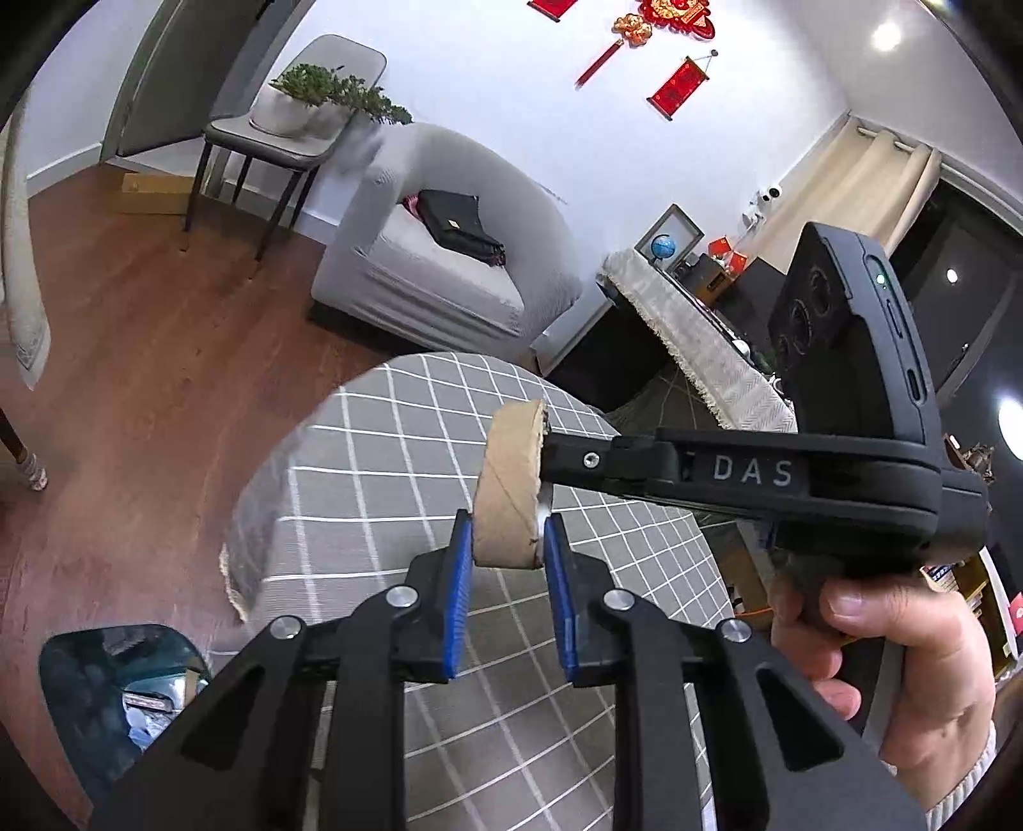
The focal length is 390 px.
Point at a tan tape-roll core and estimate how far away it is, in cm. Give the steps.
Position in the image: (509, 489)
Endpoints: (477, 484), (541, 484)
Size in pixels = 541 - 477 = 64 px
True size ~ 1.8 cm
Depth = focal length * true size / size in pixels = 390 * 1.8 / 64 = 11.0 cm
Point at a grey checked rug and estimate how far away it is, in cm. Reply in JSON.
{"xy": [384, 473], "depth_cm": 23.9}
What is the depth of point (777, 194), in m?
1.33
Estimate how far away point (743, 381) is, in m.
0.97
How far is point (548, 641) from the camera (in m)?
0.23
